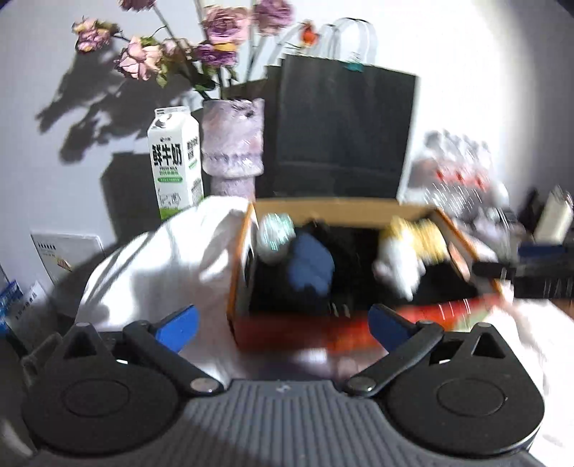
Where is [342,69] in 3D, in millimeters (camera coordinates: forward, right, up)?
(395, 101, 302)

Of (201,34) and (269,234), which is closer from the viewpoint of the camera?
(269,234)

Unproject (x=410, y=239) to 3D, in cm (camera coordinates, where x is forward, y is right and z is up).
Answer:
(34.7, 17.6, 0.2)

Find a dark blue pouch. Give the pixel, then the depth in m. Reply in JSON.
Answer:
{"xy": [310, 266], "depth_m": 0.314}

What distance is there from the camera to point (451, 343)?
3.09 inches

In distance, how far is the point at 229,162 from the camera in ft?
1.533

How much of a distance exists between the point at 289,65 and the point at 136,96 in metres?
0.379

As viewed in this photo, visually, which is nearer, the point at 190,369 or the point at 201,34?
the point at 190,369

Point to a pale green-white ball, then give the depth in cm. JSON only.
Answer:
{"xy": [276, 234], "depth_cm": 36.2}

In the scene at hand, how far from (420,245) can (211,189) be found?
15.84 inches

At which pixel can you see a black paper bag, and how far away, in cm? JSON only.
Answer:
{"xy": [341, 125], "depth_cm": 44.4}

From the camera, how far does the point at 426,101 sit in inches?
19.22

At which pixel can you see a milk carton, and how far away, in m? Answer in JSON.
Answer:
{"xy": [174, 161], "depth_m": 0.419}

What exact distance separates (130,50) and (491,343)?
18.05 inches

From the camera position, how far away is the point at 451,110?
490mm

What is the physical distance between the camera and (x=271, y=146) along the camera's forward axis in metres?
0.485

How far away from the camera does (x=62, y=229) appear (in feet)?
2.325

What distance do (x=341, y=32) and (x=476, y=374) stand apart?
1.952ft

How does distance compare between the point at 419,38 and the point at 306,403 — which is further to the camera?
the point at 419,38

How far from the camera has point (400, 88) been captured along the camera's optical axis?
0.390 meters

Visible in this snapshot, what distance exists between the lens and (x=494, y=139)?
1.678 feet

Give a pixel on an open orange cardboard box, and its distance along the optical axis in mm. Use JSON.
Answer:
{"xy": [323, 205], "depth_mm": 417}
